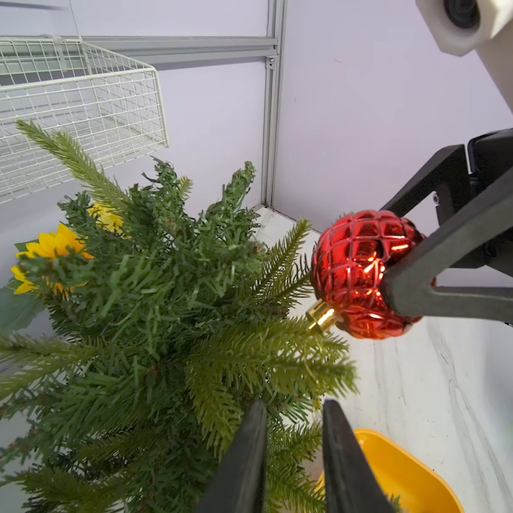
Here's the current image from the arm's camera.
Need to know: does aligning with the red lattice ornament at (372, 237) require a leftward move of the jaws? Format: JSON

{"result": false}

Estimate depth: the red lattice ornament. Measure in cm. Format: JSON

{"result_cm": 12.2}

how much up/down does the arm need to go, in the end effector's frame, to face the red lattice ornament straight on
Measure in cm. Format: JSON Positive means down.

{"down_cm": -3.8}

